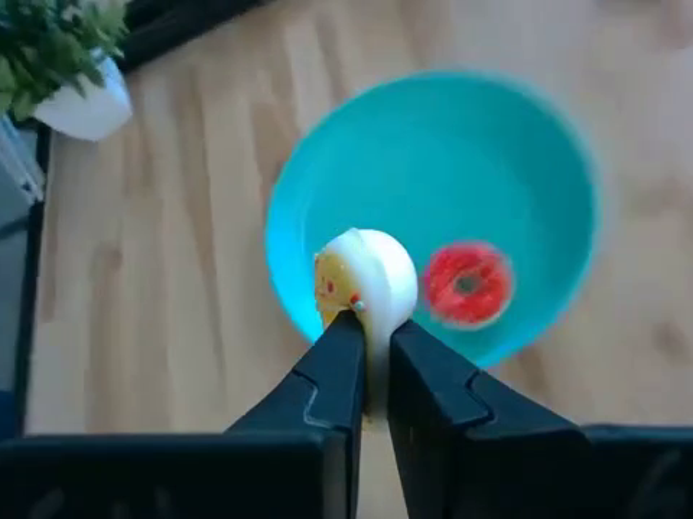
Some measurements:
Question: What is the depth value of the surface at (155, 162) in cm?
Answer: 41.0cm

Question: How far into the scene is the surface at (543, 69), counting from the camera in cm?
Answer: 31.0cm

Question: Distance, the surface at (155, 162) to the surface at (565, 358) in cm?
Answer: 35.4cm

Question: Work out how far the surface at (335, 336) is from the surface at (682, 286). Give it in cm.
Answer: 23.3cm

